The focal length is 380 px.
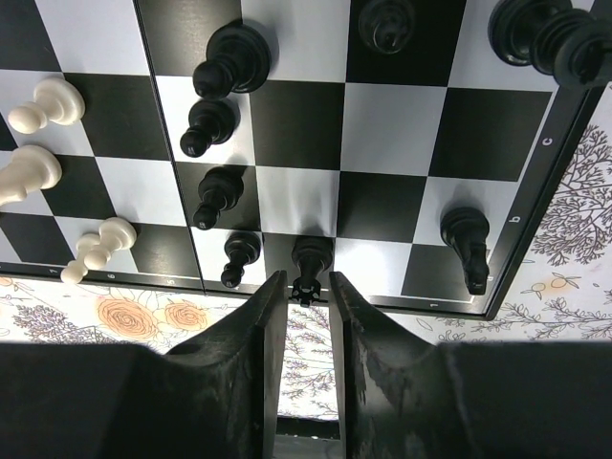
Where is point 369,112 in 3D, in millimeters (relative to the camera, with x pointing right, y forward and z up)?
(20, 123, 40)

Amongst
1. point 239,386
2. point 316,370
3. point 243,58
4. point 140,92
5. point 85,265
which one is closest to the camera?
point 239,386

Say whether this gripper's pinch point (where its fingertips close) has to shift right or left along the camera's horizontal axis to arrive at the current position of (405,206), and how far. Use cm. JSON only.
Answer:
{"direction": "right", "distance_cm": 3.9}

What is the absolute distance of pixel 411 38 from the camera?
10.9cm

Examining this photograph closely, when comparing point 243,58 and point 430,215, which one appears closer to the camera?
point 243,58

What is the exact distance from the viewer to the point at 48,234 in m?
0.176

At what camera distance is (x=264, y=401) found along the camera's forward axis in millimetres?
95

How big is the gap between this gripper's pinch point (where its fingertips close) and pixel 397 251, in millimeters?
42

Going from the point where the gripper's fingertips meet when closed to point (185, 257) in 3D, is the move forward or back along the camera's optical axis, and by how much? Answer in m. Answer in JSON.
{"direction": "forward", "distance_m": 0.026}

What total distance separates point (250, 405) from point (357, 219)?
91mm

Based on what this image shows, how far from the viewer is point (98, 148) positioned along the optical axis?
144 millimetres

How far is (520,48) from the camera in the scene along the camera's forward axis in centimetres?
9.6

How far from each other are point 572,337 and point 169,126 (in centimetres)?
22.7

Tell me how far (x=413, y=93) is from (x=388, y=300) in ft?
0.320

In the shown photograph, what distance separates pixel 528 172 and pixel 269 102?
9.3cm

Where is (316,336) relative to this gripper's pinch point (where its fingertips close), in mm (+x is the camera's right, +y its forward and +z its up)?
(6, 78, -43)

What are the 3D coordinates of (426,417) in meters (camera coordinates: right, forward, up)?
(0.013, 0.042, -0.021)

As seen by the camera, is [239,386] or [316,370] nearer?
[239,386]

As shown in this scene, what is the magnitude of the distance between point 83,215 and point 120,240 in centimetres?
2.1

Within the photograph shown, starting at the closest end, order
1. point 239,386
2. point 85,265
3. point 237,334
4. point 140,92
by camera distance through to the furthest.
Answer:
point 239,386
point 237,334
point 140,92
point 85,265

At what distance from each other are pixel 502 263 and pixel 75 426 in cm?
16.1

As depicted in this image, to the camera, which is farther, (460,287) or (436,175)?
(460,287)

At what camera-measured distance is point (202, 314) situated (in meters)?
0.226

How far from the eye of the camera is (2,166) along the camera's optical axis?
0.154 m

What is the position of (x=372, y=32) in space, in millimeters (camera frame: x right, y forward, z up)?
(17, 99, 53)

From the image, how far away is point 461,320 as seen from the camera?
0.205 metres

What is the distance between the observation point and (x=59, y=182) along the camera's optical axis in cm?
15.6
